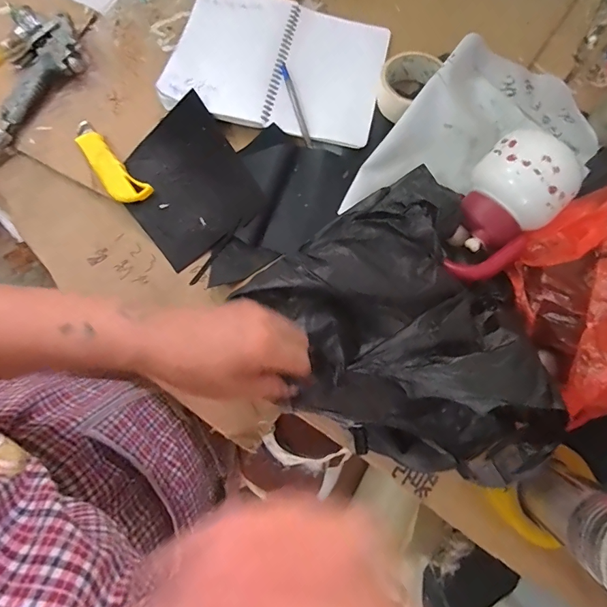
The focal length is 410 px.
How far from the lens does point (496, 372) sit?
15.40 inches

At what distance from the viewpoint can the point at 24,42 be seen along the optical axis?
1.856 ft

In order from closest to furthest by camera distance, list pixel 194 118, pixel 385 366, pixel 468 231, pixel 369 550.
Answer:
pixel 385 366 < pixel 468 231 < pixel 194 118 < pixel 369 550

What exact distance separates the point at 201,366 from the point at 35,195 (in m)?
0.44

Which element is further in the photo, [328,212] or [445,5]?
[445,5]

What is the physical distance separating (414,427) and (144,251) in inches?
15.54

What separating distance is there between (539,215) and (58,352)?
0.48 meters

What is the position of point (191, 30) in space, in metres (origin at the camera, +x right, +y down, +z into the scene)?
(-0.157, -0.385, 0.558)

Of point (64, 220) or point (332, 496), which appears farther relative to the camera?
point (332, 496)

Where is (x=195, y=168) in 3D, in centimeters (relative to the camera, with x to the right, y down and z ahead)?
(-14.1, -17.9, 53.6)

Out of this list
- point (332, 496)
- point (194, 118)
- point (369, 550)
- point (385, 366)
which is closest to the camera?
point (385, 366)

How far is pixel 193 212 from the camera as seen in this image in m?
0.53

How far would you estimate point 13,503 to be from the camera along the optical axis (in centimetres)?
25.3

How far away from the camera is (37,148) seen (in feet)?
1.80

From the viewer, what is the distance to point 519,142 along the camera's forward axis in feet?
1.42

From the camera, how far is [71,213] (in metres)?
0.56

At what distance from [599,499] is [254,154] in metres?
0.53

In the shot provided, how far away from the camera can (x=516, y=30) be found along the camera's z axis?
1.840ft

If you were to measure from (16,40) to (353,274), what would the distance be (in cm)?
58.3

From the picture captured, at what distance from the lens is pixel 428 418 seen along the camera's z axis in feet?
1.43

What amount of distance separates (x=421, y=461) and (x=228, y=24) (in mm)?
617

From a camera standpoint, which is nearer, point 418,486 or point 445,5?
point 418,486

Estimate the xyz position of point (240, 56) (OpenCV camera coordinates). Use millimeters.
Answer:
(-84, -338, 539)
